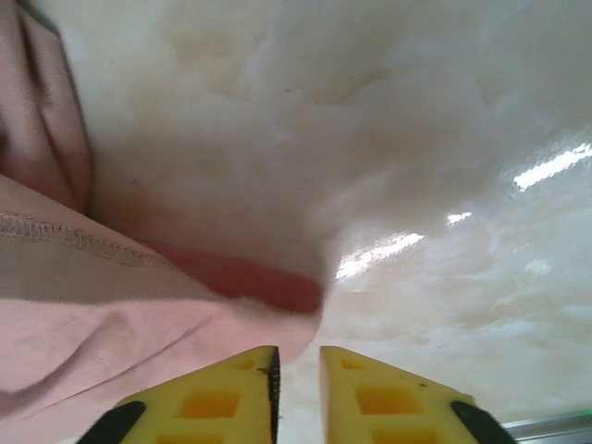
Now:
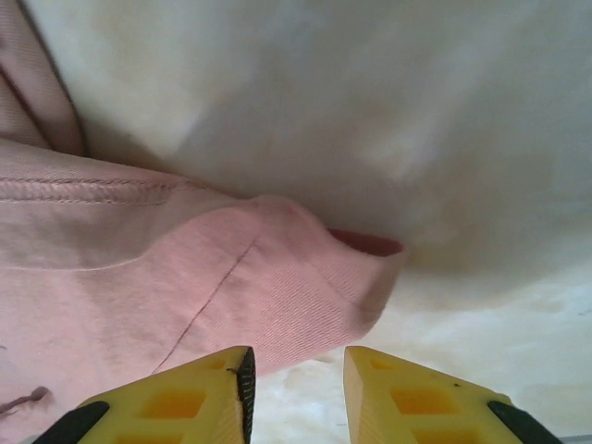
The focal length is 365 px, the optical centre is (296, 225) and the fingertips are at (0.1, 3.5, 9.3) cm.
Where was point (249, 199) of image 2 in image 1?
[223, 244]
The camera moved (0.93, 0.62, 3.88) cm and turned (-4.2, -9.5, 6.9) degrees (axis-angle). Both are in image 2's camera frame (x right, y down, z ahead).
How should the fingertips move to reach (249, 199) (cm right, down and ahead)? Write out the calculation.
In image 1: (223, 244)
Lens distortion: small
Without the rotation = (223, 244) rotated by (4.2, 9.5, -6.9) degrees = (286, 222)
Parallax in x = 286 - 249 = 37 px
Pixels from centre = 286 - 296 = -10 px
Depth = (focal length * move right - pixels from centre * move ahead) / parallax = (365 * 0.93 - (-10) * 3.88) / 37 = (339.45 - (-38.8)) / 37 = 378.25 / 37 = 10.2 cm
Right of the camera = (x - centre x) * depth / focal length = (249 - 296) * 10.2 / 365 = -1.3 cm
Down from the camera = (y - centre y) * depth / focal length = (199 - 225) * 10.2 / 365 = -0.7 cm
From the fingertips = (right, down, depth) - fingertips = (-1.3, -0.7, 10.2) - (0.1, 3.5, 9.3) = (-1.4, -4.2, 0.9) cm
Would the fingertips close on that exact spot? no
